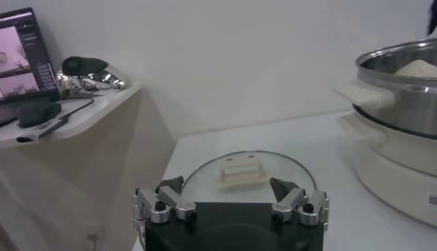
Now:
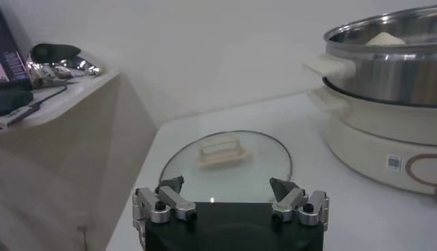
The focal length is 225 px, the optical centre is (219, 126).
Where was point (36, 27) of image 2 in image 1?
[68, 41]
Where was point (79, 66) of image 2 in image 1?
[104, 79]
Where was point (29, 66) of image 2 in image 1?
[59, 77]
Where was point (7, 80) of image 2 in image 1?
[37, 90]
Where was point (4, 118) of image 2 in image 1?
[36, 130]
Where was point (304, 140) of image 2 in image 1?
[329, 165]
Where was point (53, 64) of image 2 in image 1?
[81, 76]
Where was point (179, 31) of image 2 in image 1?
[204, 48]
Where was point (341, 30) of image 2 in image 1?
[373, 55]
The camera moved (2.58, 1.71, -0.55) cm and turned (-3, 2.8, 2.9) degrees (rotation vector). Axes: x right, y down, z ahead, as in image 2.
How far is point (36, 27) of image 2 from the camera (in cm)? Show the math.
In image 1: (68, 41)
Lens distortion: small
Corrected for the turn = (68, 41) rotated by (3, -2.8, -2.9) degrees = (43, 32)
Disparity in x = 43 - 36 = 7 px, too small to triangulate
Depth ≈ 63.4 cm
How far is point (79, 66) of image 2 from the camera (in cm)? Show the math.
In image 1: (104, 79)
Lens distortion: small
Corrected for the turn = (104, 79) rotated by (3, -2.8, -2.9) degrees = (86, 72)
Disparity in x = 86 - 79 = 7 px, too small to triangulate
Depth ≈ 61.1 cm
